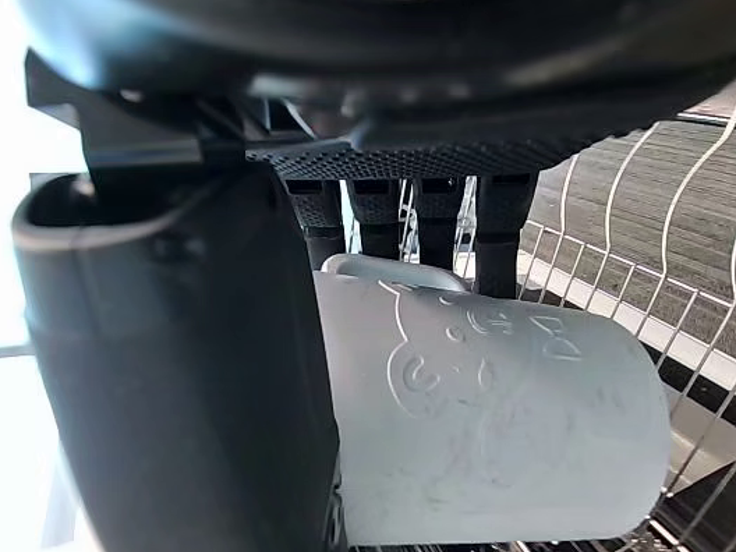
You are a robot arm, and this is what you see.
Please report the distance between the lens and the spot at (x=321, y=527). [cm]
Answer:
I'd say 6.1 centimetres.
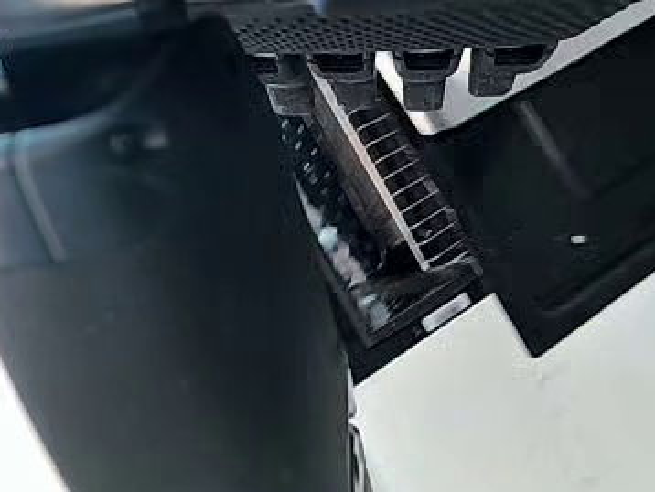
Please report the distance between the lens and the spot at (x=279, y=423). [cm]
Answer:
I'd say 6.1 centimetres.
